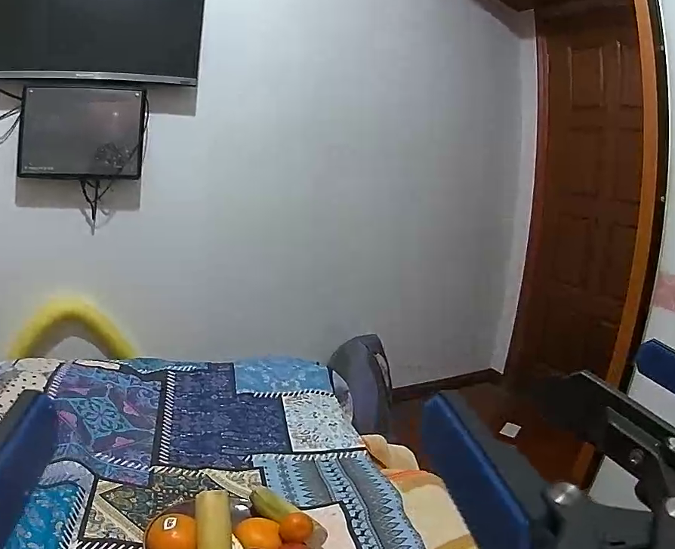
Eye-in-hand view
(1) Would point (556, 447) be farther from the viewpoint than point (550, 343)? Yes or no?
Solution: No
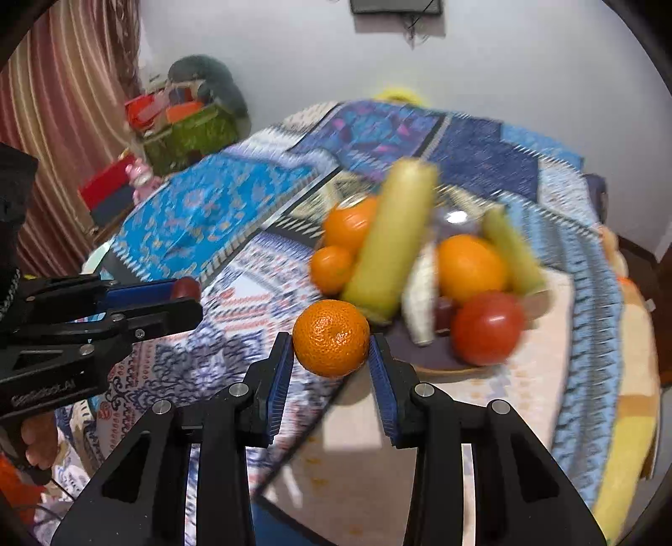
(2) Would point (383, 136) be farther from the viewpoint than point (231, 219)? Yes or no?
Solution: Yes
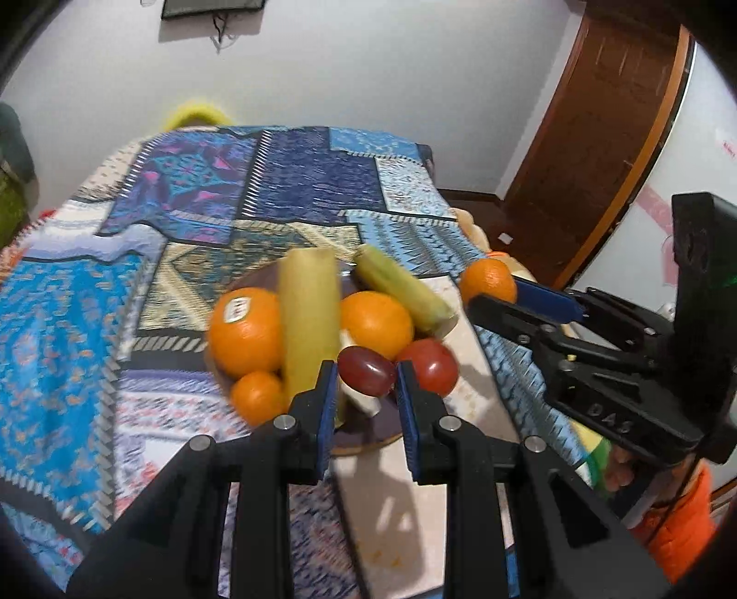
(3) Would point (345, 345) be farther from the viewpoint than point (466, 106)? Yes or no?
Solution: No
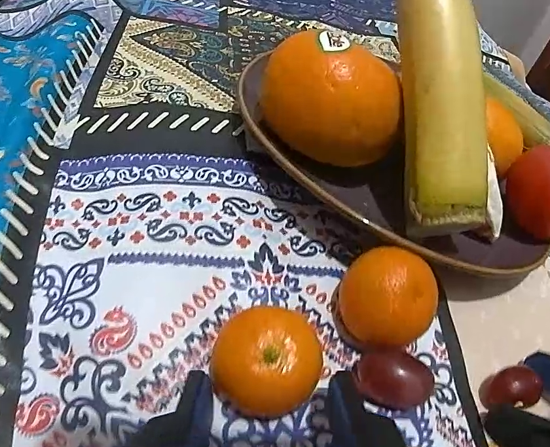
(4) Would point (200, 393) be farther from the viewpoint than point (102, 282)? Yes or no?
Solution: No
